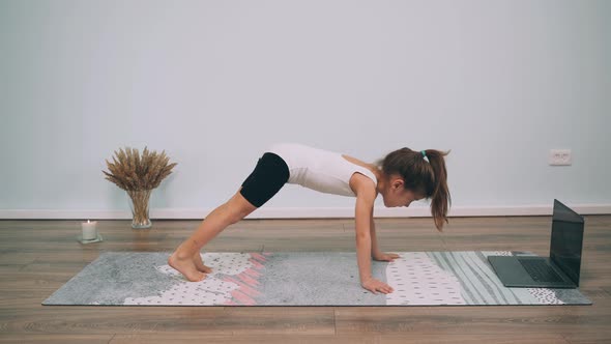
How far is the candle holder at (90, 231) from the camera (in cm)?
271.5
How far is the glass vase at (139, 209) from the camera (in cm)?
299.8
